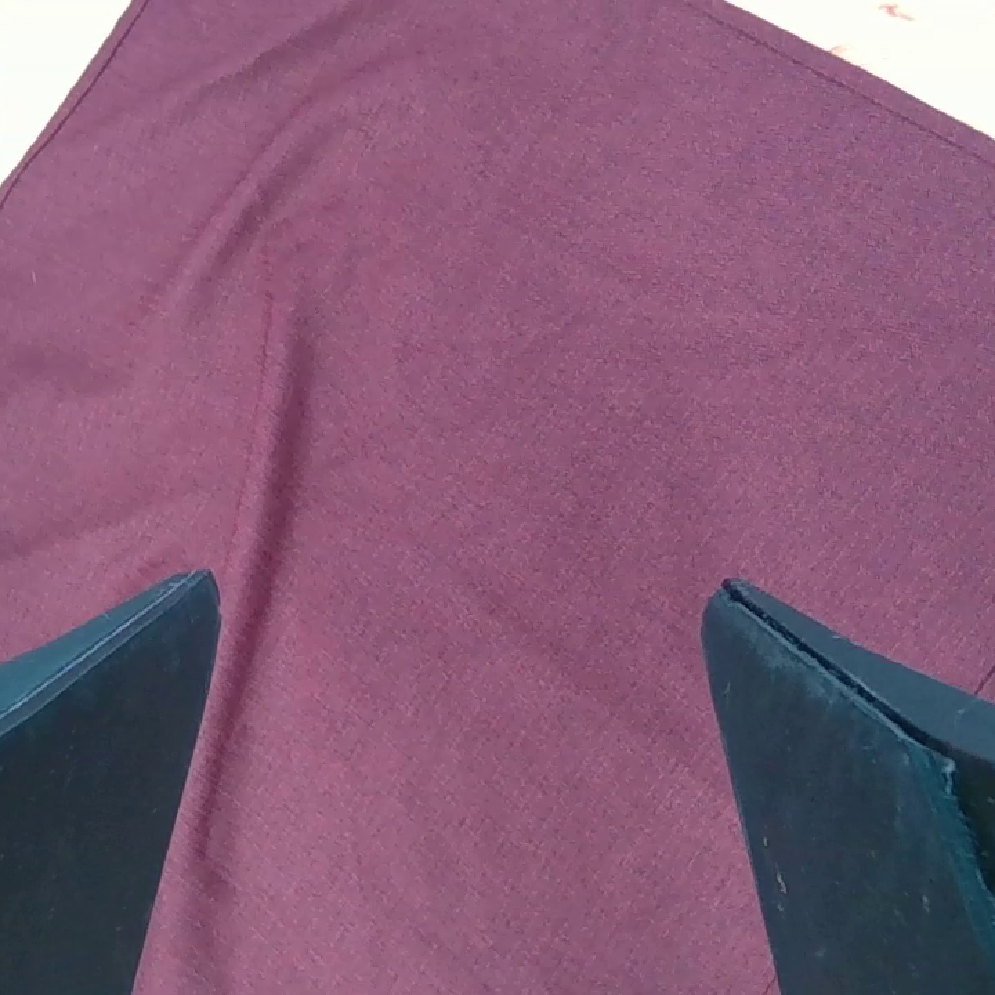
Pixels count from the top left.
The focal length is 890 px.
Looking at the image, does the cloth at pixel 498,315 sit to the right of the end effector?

yes

